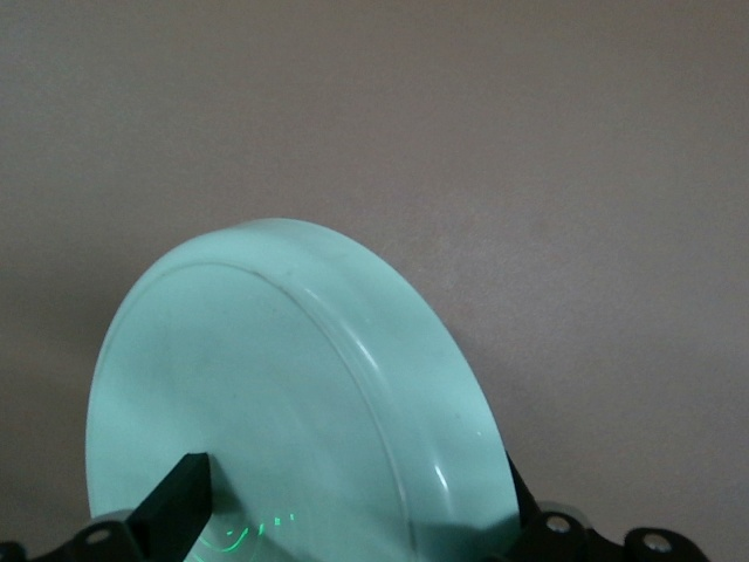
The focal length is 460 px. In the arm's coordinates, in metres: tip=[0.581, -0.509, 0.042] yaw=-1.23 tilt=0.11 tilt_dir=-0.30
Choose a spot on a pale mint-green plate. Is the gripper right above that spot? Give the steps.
Pale mint-green plate: at (272, 350)
Spot straight below the gripper: (349, 457)
Gap right in the picture ≈ -0.017 m
Gap up in the picture ≈ 0.047 m
Picture right, in the arm's axes = (cos(yaw), sin(yaw)) = (cos(-1.23), sin(-1.23)) = (0.334, -0.942)
Picture up, in the arm's axes = (-sin(yaw), cos(yaw)) = (0.942, 0.334)
Move = gap right · picture right + gap up · picture up = -0.017 · (0.334, -0.942) + 0.047 · (0.942, 0.334) = (0.039, 0.032) m
New position = tip + move = (0.581, -0.509) + (0.039, 0.032) = (0.620, -0.477) m
Distance to move = √(0.039² + 0.032²) = 0.050 m
Lined up (within 0.02 m)? 0.050 ≥ 0.02, so no
